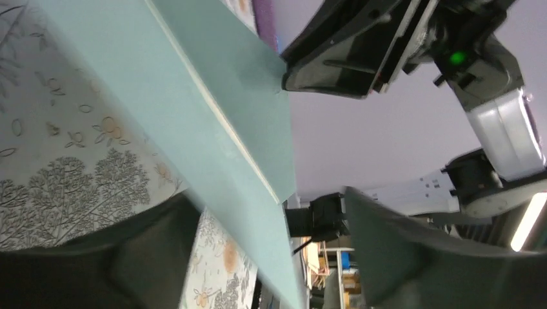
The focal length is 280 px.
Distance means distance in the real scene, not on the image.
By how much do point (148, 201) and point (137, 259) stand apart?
15.3 centimetres

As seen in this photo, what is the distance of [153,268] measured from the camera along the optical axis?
0.230ft

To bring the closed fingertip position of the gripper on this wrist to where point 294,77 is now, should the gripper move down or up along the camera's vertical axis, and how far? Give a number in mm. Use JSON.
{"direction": "up", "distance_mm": 75}

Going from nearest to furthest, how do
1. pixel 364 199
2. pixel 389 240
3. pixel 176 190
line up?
1. pixel 389 240
2. pixel 364 199
3. pixel 176 190

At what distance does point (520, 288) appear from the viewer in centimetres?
3.7

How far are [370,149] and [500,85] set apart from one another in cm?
57.6

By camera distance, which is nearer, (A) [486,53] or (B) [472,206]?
(A) [486,53]

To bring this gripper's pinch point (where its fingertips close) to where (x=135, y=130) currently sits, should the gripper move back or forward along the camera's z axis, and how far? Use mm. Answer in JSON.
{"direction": "forward", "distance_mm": 46}

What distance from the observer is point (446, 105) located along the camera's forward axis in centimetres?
73.7

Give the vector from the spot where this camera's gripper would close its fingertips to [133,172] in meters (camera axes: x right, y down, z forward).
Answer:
(-0.094, -0.009, 0.040)

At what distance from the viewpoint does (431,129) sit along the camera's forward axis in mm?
778

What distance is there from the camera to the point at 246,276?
0.385m

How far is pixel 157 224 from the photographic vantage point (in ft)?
0.292

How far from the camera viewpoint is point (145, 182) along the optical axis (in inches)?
7.87

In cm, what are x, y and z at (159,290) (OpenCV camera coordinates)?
(-3.2, 3.6, 7.5)

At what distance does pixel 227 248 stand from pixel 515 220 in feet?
12.719

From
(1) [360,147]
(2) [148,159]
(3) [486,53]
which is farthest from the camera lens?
(1) [360,147]

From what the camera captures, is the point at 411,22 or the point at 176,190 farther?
the point at 176,190

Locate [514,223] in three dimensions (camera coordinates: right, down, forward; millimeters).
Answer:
(2659, 730, 3043)

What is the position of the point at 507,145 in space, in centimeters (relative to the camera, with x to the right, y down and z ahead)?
(30.7, -1.6, 36.0)

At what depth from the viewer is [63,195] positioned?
138 millimetres

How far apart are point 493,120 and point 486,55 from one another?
10.3 cm

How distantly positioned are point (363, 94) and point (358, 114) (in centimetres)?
58.3

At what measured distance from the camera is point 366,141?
83.6 centimetres

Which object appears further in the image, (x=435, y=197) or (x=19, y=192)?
(x=435, y=197)

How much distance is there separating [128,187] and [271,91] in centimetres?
11.7

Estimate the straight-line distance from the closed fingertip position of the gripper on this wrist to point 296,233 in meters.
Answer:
0.449
